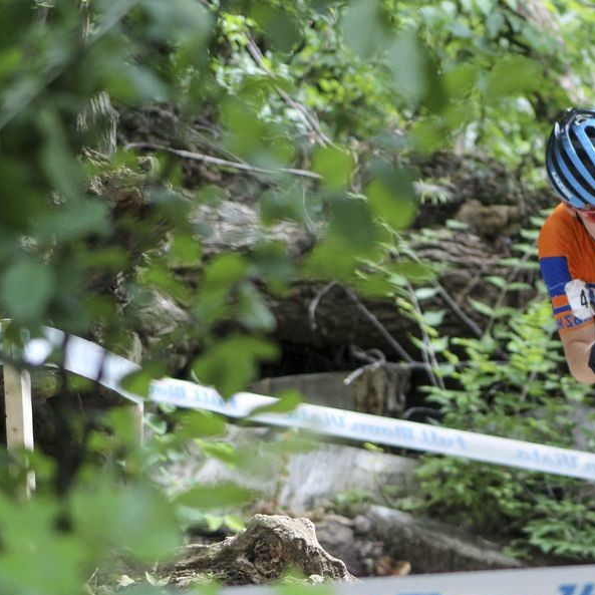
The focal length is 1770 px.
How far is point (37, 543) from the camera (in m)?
1.834
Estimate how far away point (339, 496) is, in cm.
577.8
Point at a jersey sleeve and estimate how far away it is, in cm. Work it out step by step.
Pixel: (562, 278)
Edge pixels: (547, 220), (576, 326)
Span in pixels = sqrt((576 - 547)^2 + (326 - 220)^2) = 110 px
Physical span ≈ 24.6 cm
Depth = focal length * physical span / span in pixels = 1770 * 24.6 / 110 = 395.8 cm
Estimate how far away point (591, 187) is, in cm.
375.0
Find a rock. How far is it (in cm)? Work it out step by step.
Pixel: (262, 554)
Edge pixels: (163, 571), (342, 562)
Span in pixels = sqrt((342 - 163)^2 + (571 - 562)^2) = 179 px
Physical span ≈ 37.9 cm
Depth = focal length * physical span / span in pixels = 1770 * 37.9 / 179 = 374.8 cm
